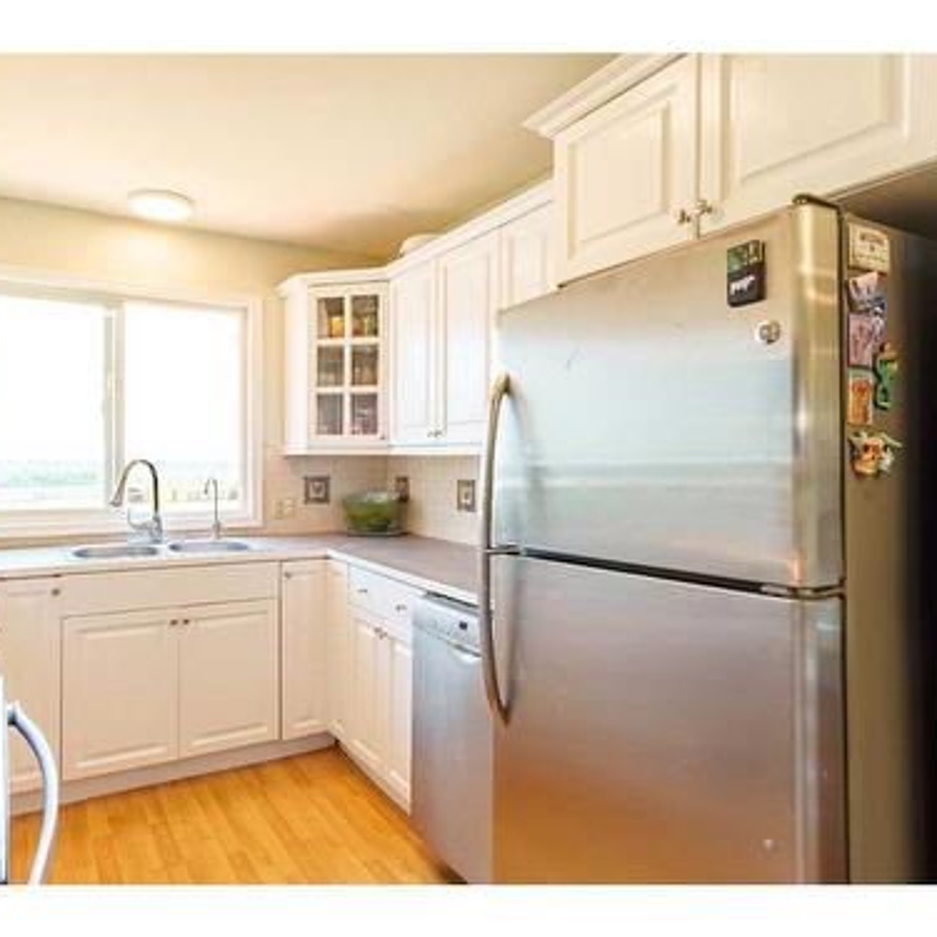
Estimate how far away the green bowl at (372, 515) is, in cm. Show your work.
Edges: (342, 510), (404, 510)
Real span ≈ 30.1 cm
Apparent span = 404 − 342 = 62 px
Focal length ≈ 660 px
Depth = focal length × real span ÷ apparent span = 660 × 30.1 ÷ 62 = 320.4 cm
